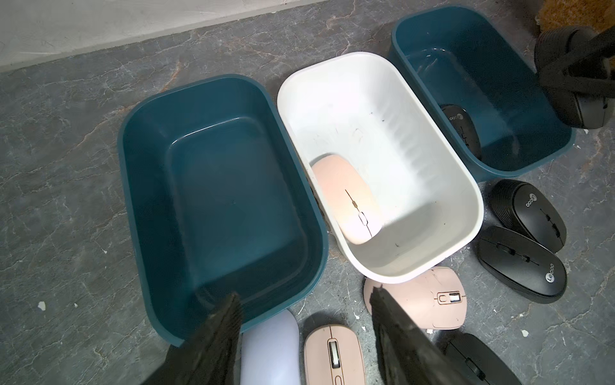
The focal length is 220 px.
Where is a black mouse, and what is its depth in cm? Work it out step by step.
Position in the image: (522, 263)
Edges: (507, 285), (536, 242)
Size in the image = sqrt((536 - 507)^2 + (285 - 242)^2) = 52 px
Physical size: about 5.8 cm
Distance = focal length * physical size / size in the image = 220 * 5.8 / 52 = 24.5 cm
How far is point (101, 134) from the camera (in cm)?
29.4
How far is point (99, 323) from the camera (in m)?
0.228
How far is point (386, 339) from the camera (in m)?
0.081
